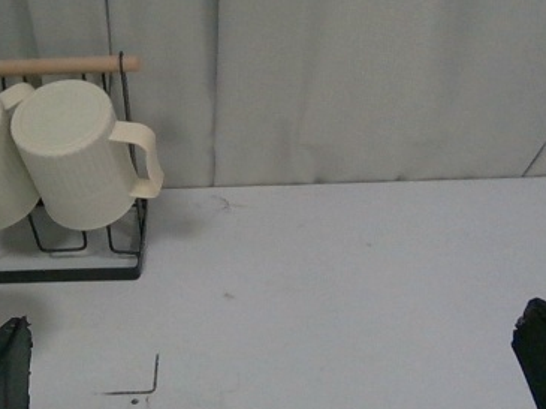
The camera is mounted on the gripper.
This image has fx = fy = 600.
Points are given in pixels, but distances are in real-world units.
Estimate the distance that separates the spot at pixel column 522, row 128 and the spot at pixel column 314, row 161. about 21.1cm
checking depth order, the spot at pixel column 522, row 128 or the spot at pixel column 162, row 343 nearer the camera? the spot at pixel column 162, row 343
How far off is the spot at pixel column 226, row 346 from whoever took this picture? about 45.1cm
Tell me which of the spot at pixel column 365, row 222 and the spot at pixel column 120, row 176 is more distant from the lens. the spot at pixel column 365, row 222
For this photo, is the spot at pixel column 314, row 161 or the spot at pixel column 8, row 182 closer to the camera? the spot at pixel column 8, row 182
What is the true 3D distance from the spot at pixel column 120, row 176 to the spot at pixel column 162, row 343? about 13.2cm
